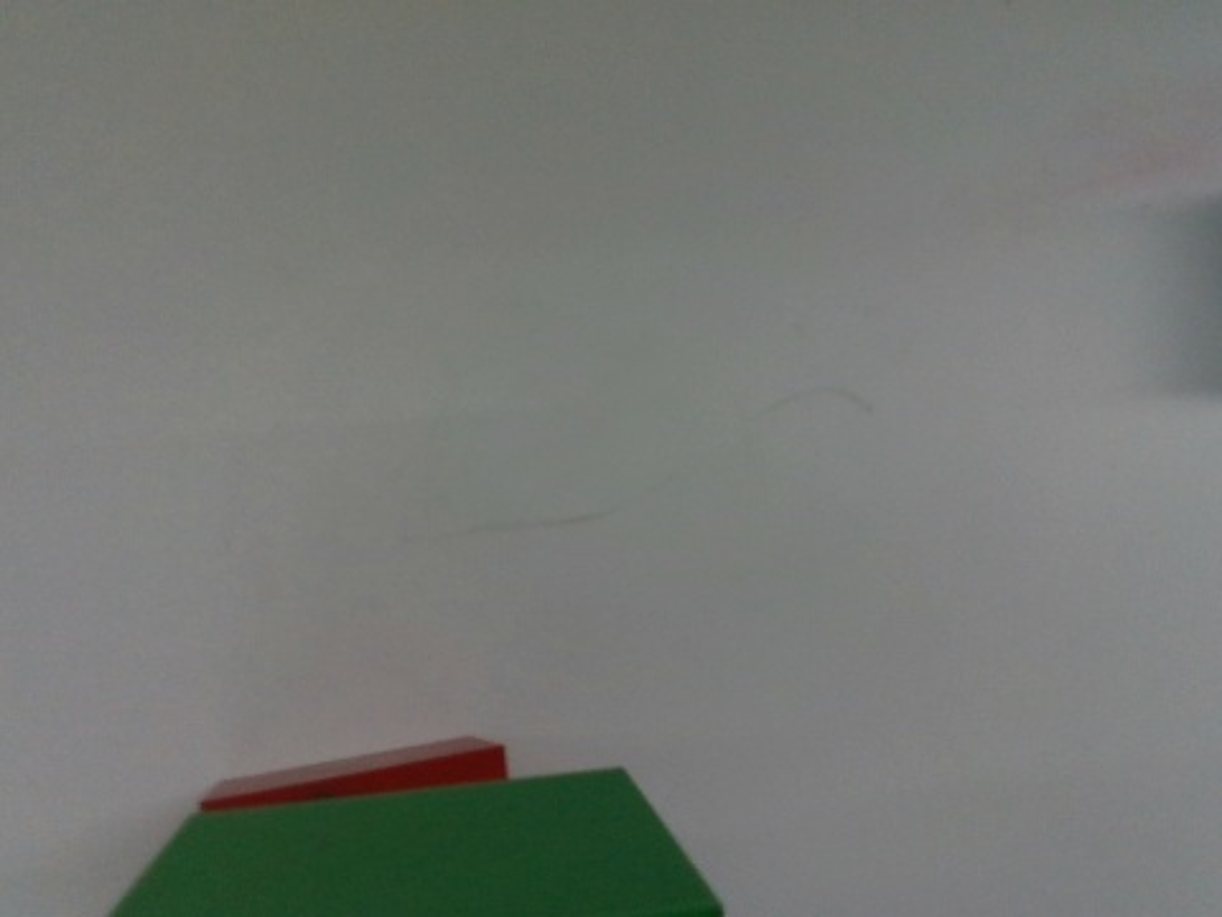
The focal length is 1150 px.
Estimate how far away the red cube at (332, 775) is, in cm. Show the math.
Real span ~ 5.8 cm
Endpoints: (210, 789), (506, 756)
Span in pixels = sqrt((506 - 210)**2 + (789 - 756)**2) = 298 px
Depth = focal length * real span / span in pixels = 1150 * 5.8 / 298 = 22.4 cm
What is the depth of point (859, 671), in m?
0.244
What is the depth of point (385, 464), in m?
0.237
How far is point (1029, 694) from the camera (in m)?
0.247
